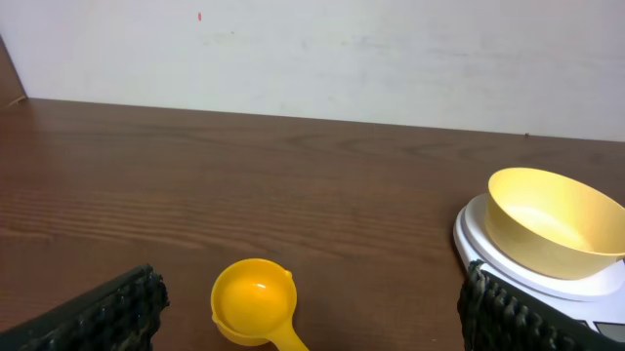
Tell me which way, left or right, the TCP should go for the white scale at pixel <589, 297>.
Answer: Right.
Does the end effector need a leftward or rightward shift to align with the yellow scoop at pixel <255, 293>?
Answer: Left.
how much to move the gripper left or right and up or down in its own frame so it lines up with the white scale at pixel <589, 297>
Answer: 23.2 cm right, 13.8 cm down.
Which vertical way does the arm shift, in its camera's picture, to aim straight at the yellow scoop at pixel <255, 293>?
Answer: Down.
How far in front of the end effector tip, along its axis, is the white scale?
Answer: 12.3 cm.
